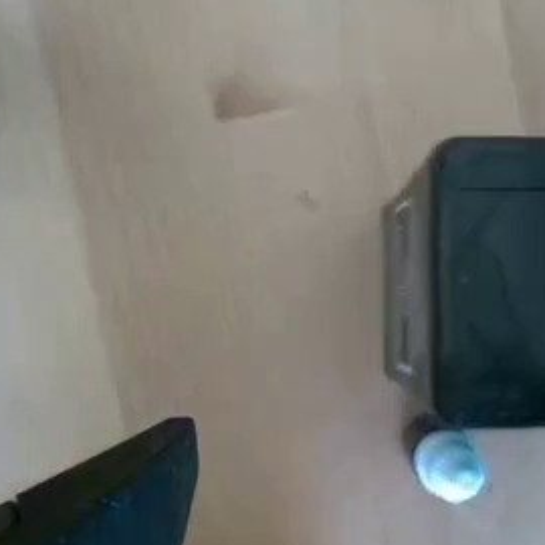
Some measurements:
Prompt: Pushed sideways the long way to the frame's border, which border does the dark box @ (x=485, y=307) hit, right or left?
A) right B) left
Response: B

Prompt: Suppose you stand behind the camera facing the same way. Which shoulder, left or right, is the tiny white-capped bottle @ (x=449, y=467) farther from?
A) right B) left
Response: B

